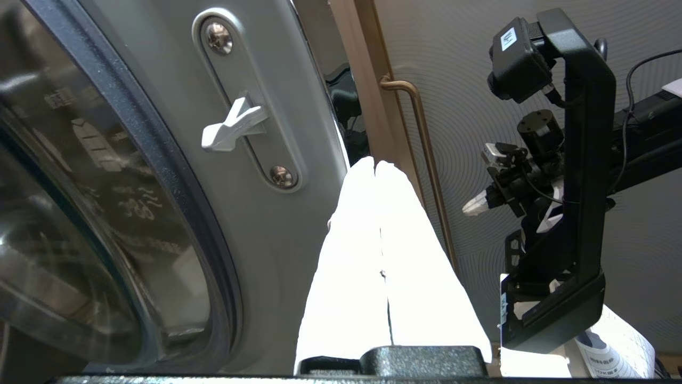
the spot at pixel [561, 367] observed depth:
447 mm
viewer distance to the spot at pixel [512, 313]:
497 mm
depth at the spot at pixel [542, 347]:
462 mm
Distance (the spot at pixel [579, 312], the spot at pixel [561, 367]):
85 mm
